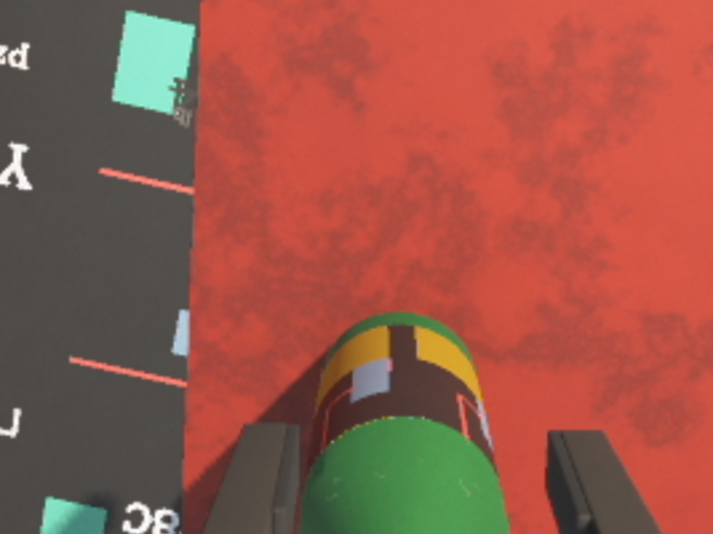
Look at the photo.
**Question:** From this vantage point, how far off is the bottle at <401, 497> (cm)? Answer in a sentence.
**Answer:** The range from the camera to the bottle at <401, 497> is 29.1 cm.

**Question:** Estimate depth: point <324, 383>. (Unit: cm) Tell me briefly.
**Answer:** Along the camera's viewing axis, point <324, 383> is 38.5 cm out.

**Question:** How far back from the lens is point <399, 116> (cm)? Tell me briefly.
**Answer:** Measured from the camera, point <399, 116> is 38.7 cm away.

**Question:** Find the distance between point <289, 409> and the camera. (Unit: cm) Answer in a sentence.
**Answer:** The distance between the camera and point <289, 409> comes out to 42.3 cm.

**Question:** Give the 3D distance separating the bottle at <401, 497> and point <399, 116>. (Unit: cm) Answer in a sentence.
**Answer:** As the crow flies, the bottle at <401, 497> to point <399, 116> is 15.4 cm.

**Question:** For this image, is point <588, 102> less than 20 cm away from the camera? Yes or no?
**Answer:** No

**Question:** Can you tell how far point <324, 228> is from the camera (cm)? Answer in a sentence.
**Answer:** From the viewpoint of this photo, point <324, 228> is 40.1 cm away.

